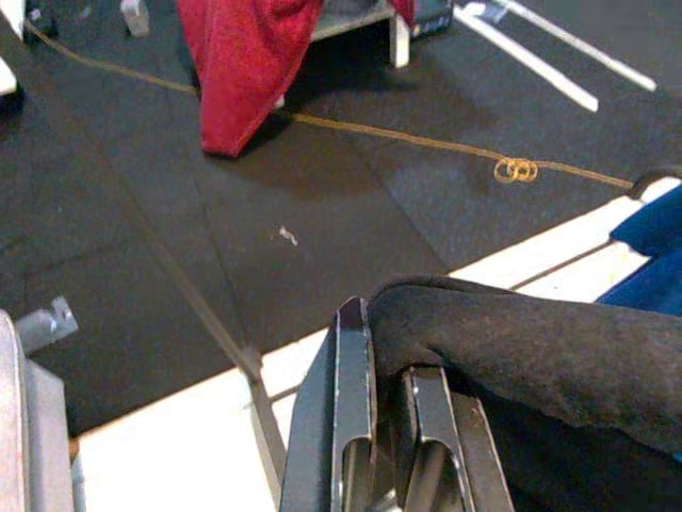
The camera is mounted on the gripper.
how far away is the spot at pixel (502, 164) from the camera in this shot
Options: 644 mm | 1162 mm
1162 mm
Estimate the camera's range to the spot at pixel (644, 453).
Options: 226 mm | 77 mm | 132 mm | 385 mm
77 mm
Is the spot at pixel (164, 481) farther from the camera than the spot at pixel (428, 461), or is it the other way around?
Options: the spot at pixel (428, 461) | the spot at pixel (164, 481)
the spot at pixel (164, 481)
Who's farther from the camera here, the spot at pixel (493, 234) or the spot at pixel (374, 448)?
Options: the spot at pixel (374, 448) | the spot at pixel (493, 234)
the spot at pixel (493, 234)
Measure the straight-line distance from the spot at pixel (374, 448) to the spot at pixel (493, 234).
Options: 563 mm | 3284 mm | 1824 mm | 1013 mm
1013 mm
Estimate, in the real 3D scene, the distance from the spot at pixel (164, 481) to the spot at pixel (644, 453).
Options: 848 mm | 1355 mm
848 mm
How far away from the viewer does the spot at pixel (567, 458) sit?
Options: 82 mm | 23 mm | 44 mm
82 mm
